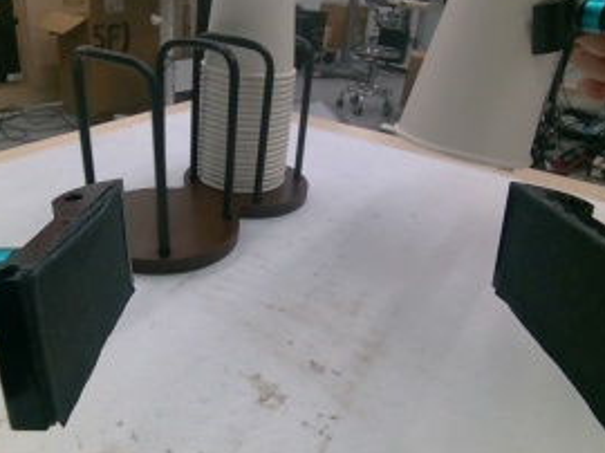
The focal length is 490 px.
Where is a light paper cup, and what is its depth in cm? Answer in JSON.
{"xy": [480, 86], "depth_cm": 23.3}
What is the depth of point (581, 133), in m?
2.40
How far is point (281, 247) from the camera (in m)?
0.35
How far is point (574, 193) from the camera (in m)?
0.51
